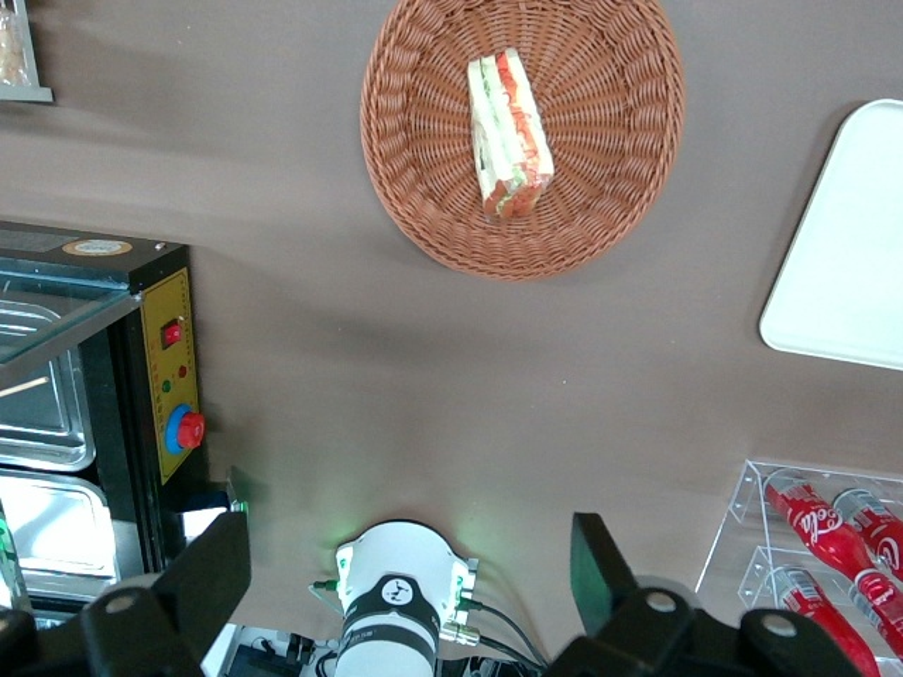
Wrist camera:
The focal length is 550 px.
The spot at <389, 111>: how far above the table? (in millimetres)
around 36 millimeters
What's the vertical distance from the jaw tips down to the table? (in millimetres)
around 465 millimeters
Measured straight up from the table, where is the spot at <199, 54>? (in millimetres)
around 0 millimeters
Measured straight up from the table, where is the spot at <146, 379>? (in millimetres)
around 109 millimeters
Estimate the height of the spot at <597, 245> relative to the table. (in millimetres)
around 44 millimeters
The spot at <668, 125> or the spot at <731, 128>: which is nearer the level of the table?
the spot at <731, 128>
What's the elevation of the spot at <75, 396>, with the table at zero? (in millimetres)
around 111 millimeters
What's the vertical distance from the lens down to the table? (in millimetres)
around 593 millimeters
